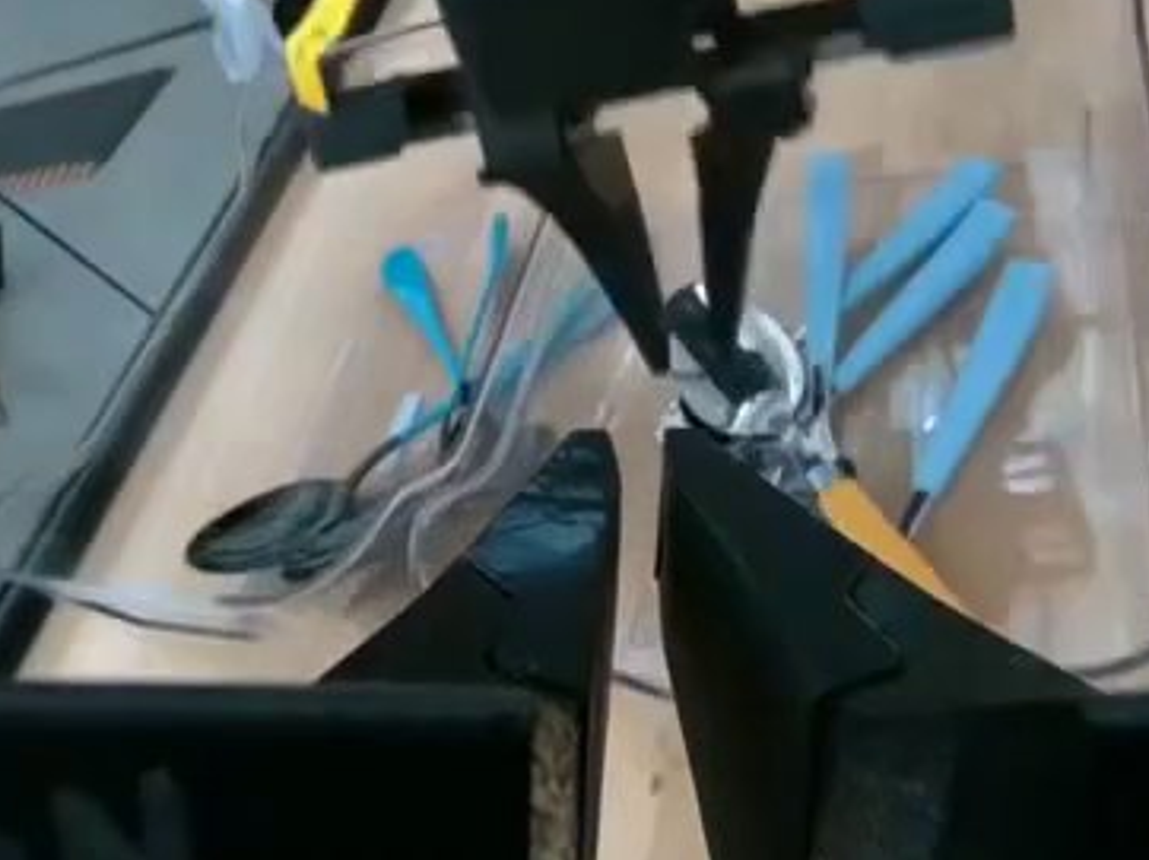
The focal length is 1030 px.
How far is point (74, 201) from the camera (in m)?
2.991
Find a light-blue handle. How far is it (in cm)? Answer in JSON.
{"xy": [960, 258], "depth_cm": 35.2}
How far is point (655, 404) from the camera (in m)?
0.387
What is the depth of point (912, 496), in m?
0.314
